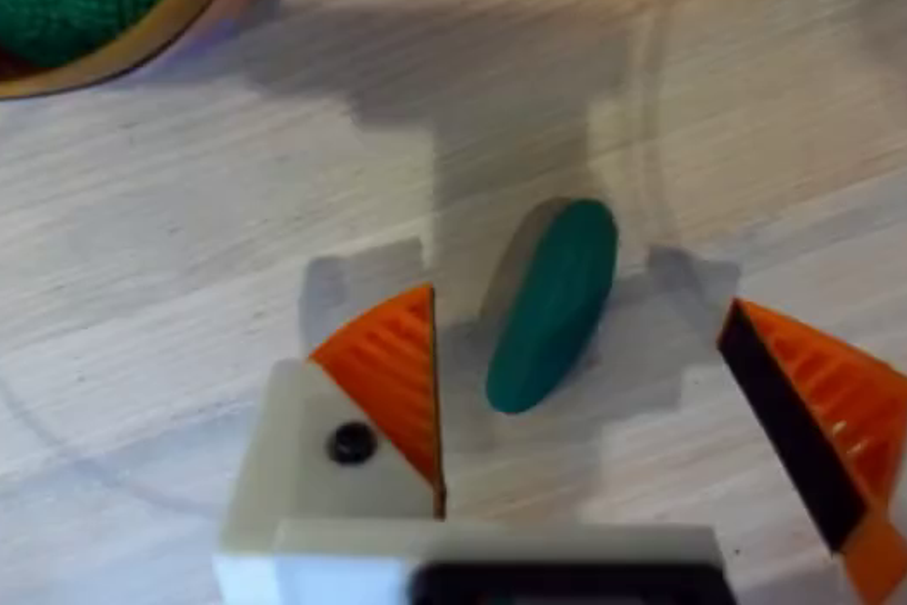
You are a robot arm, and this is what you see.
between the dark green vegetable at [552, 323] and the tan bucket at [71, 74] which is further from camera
dark green vegetable
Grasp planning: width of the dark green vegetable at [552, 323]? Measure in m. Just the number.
0.031
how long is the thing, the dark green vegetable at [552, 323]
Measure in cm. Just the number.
8.8
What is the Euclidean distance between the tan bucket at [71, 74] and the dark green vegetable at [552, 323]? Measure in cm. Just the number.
16.8
